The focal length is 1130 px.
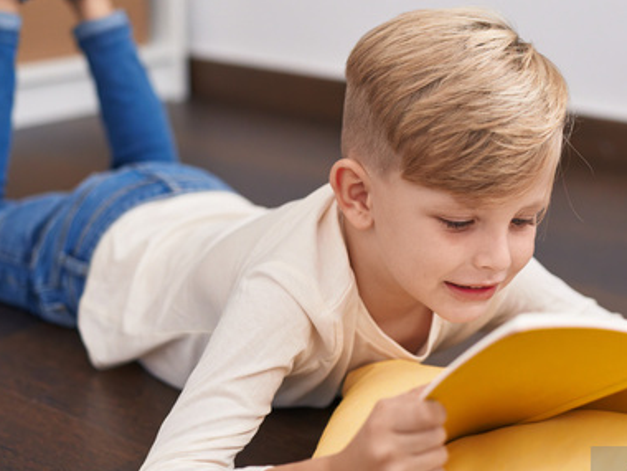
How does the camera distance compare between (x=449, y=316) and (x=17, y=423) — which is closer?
(x=449, y=316)

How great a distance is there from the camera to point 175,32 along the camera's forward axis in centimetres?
270

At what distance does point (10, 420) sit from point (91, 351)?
129mm

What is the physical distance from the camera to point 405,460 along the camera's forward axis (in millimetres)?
734

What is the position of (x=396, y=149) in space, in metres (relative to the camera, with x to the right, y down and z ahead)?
(0.06, -0.06, 0.83)

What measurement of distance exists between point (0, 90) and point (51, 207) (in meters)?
0.21

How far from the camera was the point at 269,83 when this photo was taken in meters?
2.63

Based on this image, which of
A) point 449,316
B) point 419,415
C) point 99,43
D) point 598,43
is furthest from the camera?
point 598,43

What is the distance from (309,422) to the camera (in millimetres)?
1135

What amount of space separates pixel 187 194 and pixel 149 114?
0.95 feet

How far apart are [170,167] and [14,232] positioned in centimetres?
21

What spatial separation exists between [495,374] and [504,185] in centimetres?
15

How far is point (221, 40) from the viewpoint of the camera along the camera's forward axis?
8.95 feet

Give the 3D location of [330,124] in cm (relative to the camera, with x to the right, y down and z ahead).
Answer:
(4, -24, 250)

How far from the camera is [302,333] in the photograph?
3.05 ft

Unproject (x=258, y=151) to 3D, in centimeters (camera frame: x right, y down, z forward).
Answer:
(-11, -17, 223)

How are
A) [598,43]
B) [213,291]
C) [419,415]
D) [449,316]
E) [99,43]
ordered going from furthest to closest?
[598,43] → [99,43] → [213,291] → [449,316] → [419,415]

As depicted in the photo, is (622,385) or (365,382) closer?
(622,385)

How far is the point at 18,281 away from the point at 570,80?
123cm

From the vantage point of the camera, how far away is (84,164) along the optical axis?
7.06 ft

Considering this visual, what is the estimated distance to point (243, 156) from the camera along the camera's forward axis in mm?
2194

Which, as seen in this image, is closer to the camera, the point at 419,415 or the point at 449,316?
the point at 419,415

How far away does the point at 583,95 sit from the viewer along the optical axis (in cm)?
219
